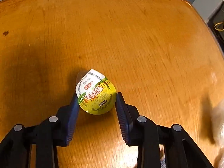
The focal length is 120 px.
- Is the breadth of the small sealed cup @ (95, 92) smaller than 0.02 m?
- No
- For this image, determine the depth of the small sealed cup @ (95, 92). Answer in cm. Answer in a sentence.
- From the lens, the small sealed cup @ (95, 92) is about 10.9 cm away.
